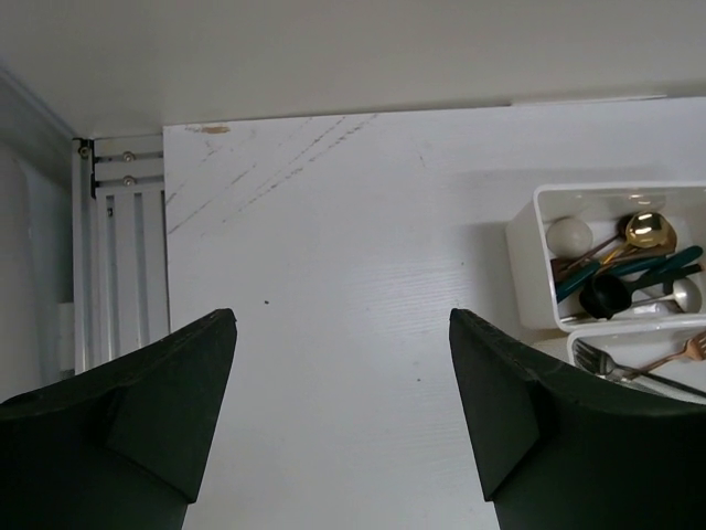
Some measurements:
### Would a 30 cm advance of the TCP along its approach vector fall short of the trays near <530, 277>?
No.

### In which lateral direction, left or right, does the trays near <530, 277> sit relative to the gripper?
Right.

